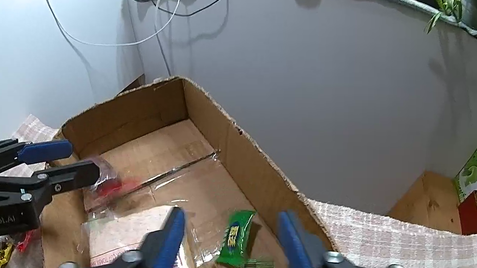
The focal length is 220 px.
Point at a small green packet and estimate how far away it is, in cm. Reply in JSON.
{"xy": [236, 238], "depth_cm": 15.8}
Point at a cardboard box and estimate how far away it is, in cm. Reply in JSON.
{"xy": [165, 124], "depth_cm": 27.3}
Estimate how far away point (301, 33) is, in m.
0.42
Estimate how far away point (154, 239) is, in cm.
8.7
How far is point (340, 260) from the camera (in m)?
0.07
